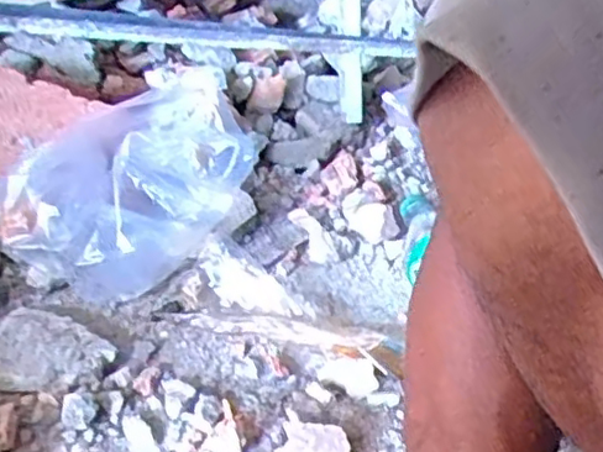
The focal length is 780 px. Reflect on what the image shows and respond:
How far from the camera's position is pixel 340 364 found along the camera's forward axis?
65.2 centimetres

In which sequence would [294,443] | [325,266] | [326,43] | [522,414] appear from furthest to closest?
[325,266] > [326,43] > [294,443] > [522,414]

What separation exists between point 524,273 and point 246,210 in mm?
610

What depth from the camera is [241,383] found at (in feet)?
2.070

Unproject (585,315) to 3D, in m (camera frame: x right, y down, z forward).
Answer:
(0.067, 0.021, 0.183)

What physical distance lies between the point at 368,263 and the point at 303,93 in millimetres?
280

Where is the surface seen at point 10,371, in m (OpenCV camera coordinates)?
(-0.212, 0.106, 0.579)

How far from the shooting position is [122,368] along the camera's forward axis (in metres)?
0.611

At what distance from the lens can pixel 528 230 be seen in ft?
0.542

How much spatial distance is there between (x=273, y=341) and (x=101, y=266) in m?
0.160

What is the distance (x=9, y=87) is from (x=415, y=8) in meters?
0.885

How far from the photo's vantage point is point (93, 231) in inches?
26.13

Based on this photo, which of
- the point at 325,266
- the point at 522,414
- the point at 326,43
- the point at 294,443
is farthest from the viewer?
the point at 325,266

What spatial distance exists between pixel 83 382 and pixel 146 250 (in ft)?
0.464

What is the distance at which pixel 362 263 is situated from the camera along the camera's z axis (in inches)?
31.13

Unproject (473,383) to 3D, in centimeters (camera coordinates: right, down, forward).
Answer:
(7.9, 7.2, 35.4)

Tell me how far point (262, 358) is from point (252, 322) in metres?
0.034

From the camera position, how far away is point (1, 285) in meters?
0.665

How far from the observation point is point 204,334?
0.664 meters

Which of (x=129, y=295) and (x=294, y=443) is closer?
(x=294, y=443)

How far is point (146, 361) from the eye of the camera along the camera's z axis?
0.632 m

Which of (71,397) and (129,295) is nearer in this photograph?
(71,397)

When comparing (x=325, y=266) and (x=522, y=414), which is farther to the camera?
(x=325, y=266)
